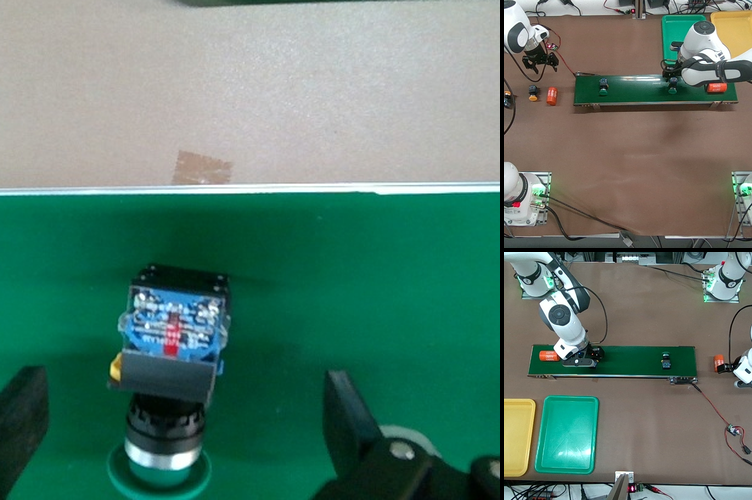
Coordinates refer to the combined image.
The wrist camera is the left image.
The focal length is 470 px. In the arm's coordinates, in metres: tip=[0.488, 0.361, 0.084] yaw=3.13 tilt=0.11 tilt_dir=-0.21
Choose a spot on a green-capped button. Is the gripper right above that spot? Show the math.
Green-capped button: at (170, 385)
Where the gripper would land: (189, 381)
Offset right in the image ≈ -0.004 m
Offset up in the image ≈ 0.005 m
Image right, in the arm's axes = (cos(yaw), sin(yaw)) = (cos(3.13), sin(3.13)) = (-1.000, 0.012)
Image up, in the arm's axes = (-sin(yaw), cos(yaw)) = (-0.012, -1.000)
Move = offset right × image right + offset up × image up = -0.004 × (-1.000, 0.012) + 0.005 × (-0.012, -1.000) = (0.004, -0.005) m
Goal = tip + move = (0.488, 0.361) + (0.004, -0.005) = (0.492, 0.356) m
Distance to move = √(0.004² + (-0.005)²) = 0.006 m
Lined up (within 0.02 m)? 0.006 < 0.02, so yes
